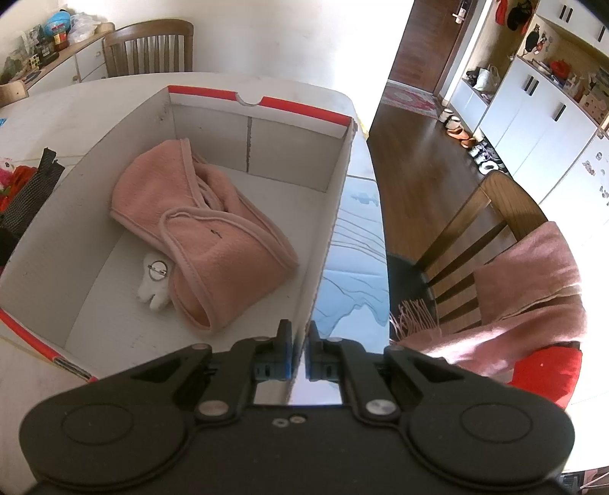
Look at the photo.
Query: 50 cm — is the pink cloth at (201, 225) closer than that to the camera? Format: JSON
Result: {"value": true}
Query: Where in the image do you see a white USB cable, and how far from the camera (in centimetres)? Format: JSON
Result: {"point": null, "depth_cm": null}
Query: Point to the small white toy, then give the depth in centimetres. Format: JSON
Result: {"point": [153, 282], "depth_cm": 22}
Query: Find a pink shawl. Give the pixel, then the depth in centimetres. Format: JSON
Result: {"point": [533, 289], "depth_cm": 34}
